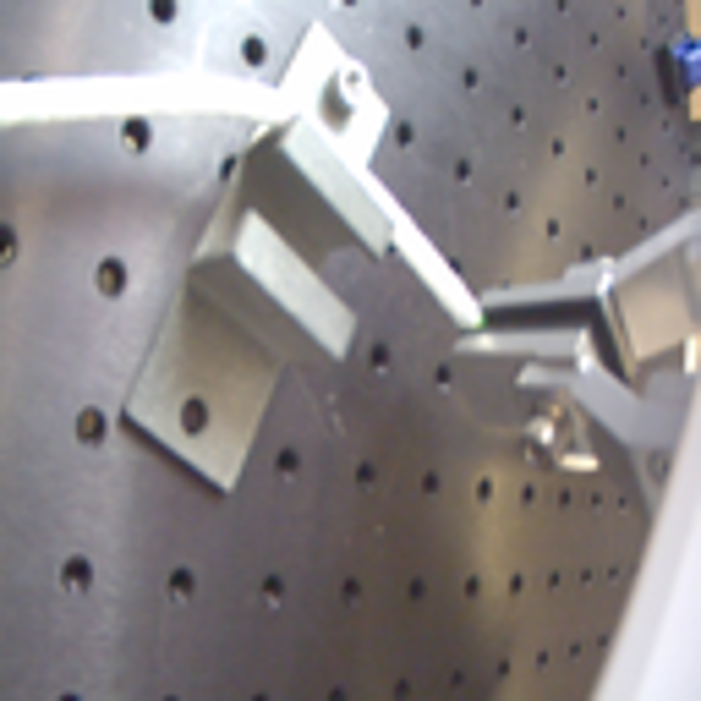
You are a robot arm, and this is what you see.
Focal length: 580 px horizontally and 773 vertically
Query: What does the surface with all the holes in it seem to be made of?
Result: It seems to be made of metal.
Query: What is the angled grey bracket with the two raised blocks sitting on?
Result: the surface full of holes
Query: Tell me the distance between the spot at (205, 446) and the spot at (309, 73). Give it in cm.
Result: 7.6 cm.
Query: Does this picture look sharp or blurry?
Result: Blurry
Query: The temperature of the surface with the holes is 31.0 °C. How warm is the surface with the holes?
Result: 31.0 °C
